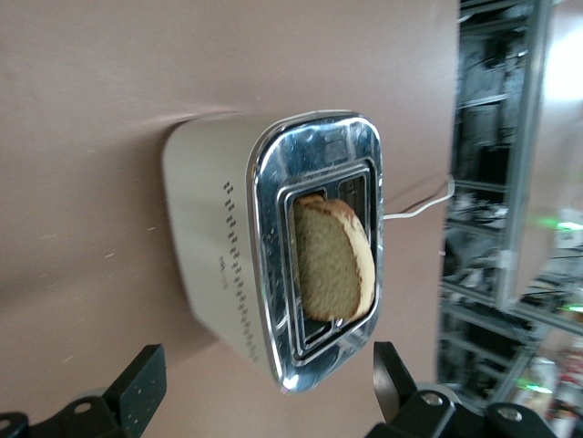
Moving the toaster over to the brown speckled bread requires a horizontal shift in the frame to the right.
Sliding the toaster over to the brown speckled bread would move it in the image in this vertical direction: down.
